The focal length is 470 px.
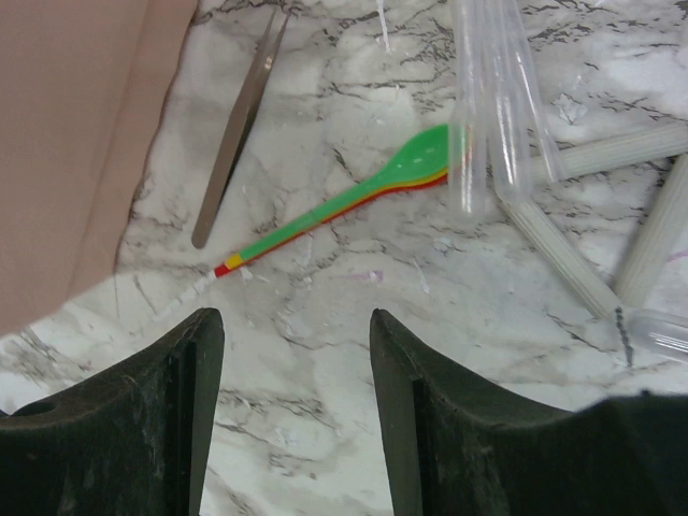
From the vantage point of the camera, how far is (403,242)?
208 mm

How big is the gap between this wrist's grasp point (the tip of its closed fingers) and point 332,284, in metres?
0.077

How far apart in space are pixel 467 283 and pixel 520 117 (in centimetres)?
6.9

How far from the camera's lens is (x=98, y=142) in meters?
0.193

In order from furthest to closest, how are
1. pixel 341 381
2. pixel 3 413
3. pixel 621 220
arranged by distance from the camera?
1. pixel 3 413
2. pixel 341 381
3. pixel 621 220

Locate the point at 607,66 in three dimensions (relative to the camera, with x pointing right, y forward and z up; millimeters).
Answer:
(92, 169, 67)

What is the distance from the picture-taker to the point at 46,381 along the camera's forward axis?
32.2 centimetres

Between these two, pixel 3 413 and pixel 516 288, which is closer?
pixel 516 288

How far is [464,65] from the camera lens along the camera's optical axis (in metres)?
0.183

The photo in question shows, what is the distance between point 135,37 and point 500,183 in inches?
6.18

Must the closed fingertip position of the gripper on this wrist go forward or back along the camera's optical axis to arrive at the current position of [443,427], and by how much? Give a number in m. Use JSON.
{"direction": "back", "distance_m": 0.083}

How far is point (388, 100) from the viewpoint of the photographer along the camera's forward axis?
0.644ft

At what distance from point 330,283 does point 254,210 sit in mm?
53

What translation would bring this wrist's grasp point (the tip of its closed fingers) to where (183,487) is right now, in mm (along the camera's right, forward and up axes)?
(-20, -48, -31)

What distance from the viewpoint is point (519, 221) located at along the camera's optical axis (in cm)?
18.9

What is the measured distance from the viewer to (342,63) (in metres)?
0.199

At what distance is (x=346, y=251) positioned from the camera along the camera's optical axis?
21.8cm

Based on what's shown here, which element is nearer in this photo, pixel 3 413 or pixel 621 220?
pixel 621 220

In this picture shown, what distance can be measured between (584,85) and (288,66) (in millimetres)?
118

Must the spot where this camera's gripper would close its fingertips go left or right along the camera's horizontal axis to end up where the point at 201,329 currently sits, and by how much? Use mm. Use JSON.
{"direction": "left", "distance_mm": 21}

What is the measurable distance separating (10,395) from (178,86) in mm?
286

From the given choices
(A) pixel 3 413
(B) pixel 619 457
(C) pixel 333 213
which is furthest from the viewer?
(A) pixel 3 413

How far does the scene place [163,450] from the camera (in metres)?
0.088

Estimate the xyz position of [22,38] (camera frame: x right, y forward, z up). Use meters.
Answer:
(-0.097, 0.133, 0.067)

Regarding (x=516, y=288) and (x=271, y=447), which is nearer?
(x=516, y=288)

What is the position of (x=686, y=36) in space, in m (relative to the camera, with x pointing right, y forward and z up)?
(0.112, 0.160, 0.073)

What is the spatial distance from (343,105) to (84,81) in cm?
10.3
